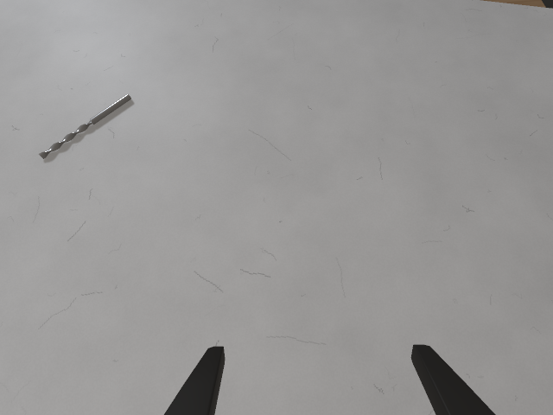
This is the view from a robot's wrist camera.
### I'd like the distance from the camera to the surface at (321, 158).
Around 19.2 cm.

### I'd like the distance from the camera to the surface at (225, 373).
Around 14.9 cm.

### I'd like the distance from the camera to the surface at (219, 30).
Around 23.6 cm.

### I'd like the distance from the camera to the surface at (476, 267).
Around 16.5 cm.

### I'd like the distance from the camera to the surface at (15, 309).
Around 16.2 cm.

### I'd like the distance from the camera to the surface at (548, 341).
Around 15.1 cm.

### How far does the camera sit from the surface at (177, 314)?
Around 16.0 cm.

